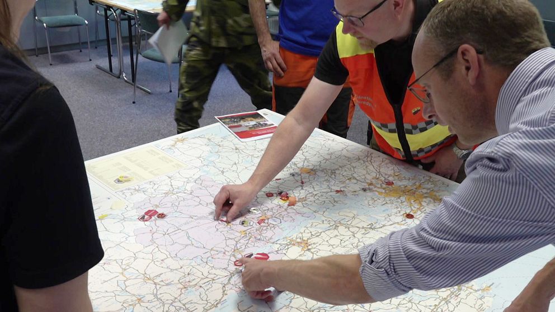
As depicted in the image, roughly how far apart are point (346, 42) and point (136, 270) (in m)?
0.94

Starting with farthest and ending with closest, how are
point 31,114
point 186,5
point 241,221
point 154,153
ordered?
point 186,5
point 154,153
point 241,221
point 31,114

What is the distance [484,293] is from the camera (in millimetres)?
1110

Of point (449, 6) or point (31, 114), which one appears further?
point (449, 6)

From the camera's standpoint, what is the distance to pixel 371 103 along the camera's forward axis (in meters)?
1.65

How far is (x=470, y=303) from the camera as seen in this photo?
108 centimetres

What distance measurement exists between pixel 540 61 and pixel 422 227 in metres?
0.32

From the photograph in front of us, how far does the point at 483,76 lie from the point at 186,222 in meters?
0.83

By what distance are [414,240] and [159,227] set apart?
73 centimetres

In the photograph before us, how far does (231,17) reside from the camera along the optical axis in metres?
2.40

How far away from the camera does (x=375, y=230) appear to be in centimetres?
133

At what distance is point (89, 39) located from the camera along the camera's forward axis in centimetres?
564

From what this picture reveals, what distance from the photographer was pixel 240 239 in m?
1.29

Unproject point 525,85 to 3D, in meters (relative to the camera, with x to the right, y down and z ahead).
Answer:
(0.38, -0.11, 0.78)

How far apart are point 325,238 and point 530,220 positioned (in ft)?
2.14

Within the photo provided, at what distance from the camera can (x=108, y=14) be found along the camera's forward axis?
18.0ft

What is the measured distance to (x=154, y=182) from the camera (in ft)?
4.96

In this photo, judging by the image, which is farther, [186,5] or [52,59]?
[52,59]

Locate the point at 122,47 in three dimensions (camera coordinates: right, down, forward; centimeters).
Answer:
(-175, -123, 568)

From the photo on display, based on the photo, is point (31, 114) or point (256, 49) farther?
point (256, 49)

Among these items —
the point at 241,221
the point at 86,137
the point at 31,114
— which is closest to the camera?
the point at 31,114

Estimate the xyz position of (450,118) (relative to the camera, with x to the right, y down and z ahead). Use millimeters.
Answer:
(327, -71, 950)

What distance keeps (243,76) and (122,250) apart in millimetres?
1487
